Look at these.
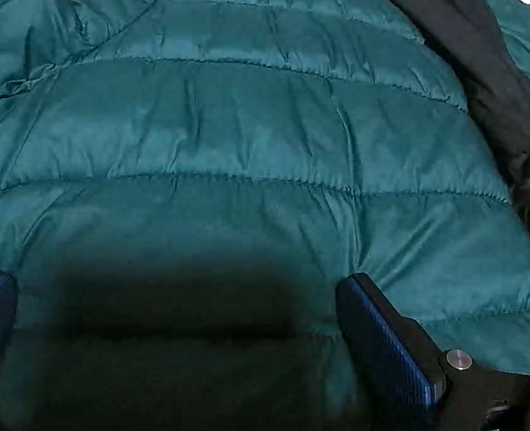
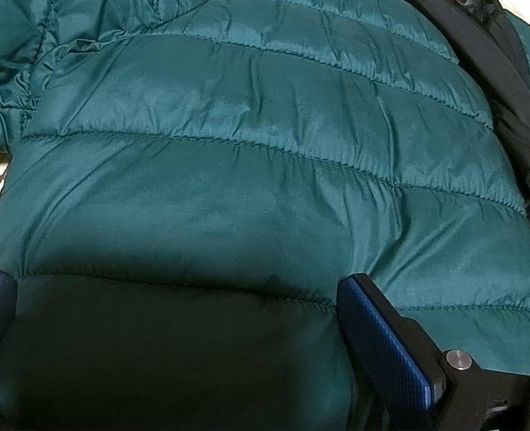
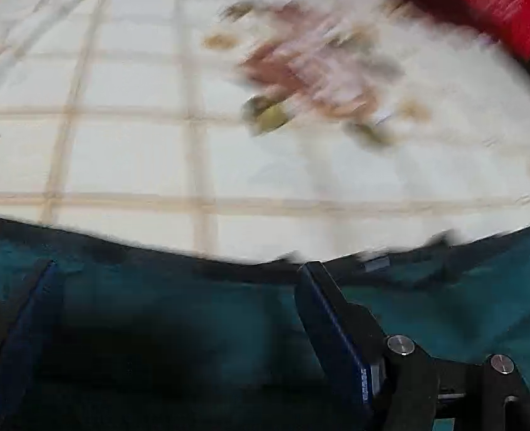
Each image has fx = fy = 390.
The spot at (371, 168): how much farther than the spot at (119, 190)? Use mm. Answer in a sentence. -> The camera's distance to the spot at (371, 168) is greater than its distance to the spot at (119, 190) by 109 millimetres.
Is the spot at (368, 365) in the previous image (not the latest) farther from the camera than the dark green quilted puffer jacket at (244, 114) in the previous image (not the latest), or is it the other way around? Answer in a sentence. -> Between the spot at (368, 365) in the previous image (not the latest) and the dark green quilted puffer jacket at (244, 114) in the previous image (not the latest), the more distant from the lens is the dark green quilted puffer jacket at (244, 114) in the previous image (not the latest).
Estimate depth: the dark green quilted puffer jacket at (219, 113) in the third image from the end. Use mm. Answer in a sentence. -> The camera sees the dark green quilted puffer jacket at (219, 113) in the third image from the end at a depth of 123 millimetres.
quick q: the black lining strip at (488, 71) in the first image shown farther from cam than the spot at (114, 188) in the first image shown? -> yes
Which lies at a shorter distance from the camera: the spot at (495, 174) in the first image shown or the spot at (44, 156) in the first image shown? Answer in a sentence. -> Measured from the camera, the closer of the spot at (495, 174) in the first image shown and the spot at (44, 156) in the first image shown is the spot at (44, 156) in the first image shown.
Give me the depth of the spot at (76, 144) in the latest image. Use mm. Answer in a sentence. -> From the lens, the spot at (76, 144) in the latest image is about 283 millimetres away.
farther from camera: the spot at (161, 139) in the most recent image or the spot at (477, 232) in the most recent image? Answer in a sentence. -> Of the pair the spot at (161, 139) in the most recent image and the spot at (477, 232) in the most recent image, the one farther out is the spot at (477, 232) in the most recent image.
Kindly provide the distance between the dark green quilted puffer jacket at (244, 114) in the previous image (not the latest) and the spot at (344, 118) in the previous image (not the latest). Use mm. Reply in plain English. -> Straight-line distance, the dark green quilted puffer jacket at (244, 114) in the previous image (not the latest) to the spot at (344, 118) in the previous image (not the latest): 39 millimetres.
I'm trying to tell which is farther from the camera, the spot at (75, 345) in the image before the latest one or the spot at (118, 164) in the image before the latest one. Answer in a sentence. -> Of the spot at (75, 345) in the image before the latest one and the spot at (118, 164) in the image before the latest one, the one farther from the camera is the spot at (118, 164) in the image before the latest one.
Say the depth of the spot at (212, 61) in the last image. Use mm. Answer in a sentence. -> The depth of the spot at (212, 61) in the last image is 411 millimetres.
